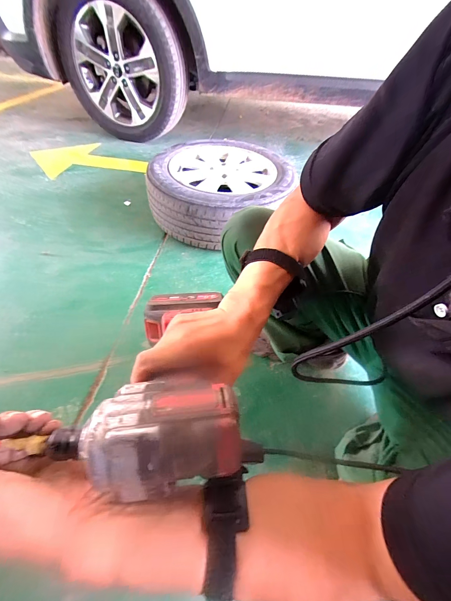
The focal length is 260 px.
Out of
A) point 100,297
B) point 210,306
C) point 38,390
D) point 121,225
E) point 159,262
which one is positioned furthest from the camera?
point 121,225

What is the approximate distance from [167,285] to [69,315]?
0.958 feet

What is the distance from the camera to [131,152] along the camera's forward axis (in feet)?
5.140

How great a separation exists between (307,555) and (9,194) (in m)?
1.521

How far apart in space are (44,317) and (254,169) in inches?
35.76

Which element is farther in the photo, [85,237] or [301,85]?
[301,85]

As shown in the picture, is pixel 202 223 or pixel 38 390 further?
pixel 202 223

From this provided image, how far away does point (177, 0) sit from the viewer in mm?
1344

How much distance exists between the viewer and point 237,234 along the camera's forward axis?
409 millimetres

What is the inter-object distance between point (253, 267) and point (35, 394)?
1.991ft

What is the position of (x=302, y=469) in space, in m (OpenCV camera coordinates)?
(0.163, 0.357, 0.548)

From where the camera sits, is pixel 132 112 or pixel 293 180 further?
pixel 132 112

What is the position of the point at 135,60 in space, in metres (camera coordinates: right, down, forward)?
(-0.469, -1.244, 1.347)

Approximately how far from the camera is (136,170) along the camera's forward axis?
4.472 ft

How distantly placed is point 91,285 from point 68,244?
9.31 inches

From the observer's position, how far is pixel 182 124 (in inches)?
68.69

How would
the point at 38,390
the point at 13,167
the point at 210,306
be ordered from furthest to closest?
the point at 13,167, the point at 38,390, the point at 210,306

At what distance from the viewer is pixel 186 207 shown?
84.7 centimetres

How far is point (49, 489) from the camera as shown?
188 mm

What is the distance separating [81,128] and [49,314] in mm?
1462

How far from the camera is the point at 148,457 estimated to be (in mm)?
180

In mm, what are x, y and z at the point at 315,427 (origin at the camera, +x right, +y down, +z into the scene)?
(209, 293, 601)

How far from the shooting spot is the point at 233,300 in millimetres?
306
